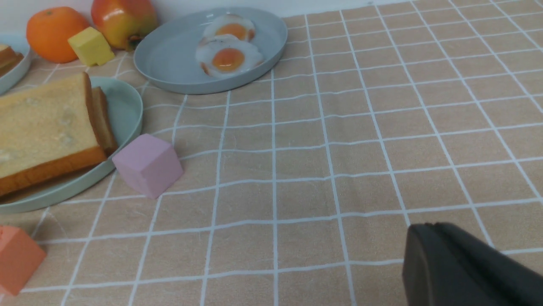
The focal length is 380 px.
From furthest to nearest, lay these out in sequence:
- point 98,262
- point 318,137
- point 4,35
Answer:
point 4,35 → point 318,137 → point 98,262

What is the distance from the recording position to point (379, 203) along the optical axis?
29.3 cm

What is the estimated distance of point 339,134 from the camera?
354 millimetres

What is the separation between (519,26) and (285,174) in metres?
0.35

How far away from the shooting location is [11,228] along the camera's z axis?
0.885 ft

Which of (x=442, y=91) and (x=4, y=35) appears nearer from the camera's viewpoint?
(x=442, y=91)

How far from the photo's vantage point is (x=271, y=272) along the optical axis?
10.30 inches

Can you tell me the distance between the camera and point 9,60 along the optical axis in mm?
494

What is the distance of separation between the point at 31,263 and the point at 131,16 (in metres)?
0.33

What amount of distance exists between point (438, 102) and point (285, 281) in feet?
0.76

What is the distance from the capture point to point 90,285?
0.889ft

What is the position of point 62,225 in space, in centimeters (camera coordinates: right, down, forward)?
(-17.7, 5.3, 31.5)

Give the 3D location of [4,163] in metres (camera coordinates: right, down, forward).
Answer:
(-0.224, 0.003, 0.315)

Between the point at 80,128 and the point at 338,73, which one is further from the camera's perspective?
the point at 338,73

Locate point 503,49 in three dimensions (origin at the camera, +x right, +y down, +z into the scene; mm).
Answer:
(246, -121, 424)

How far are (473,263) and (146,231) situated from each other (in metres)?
0.26

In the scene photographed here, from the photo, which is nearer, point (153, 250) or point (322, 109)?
point (153, 250)

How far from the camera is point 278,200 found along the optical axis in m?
0.31

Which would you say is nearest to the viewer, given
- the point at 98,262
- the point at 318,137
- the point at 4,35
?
the point at 98,262

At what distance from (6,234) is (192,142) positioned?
162 millimetres

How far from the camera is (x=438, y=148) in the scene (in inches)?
12.88

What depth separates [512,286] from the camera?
3.22 inches

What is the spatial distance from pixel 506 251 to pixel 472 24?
1.069ft
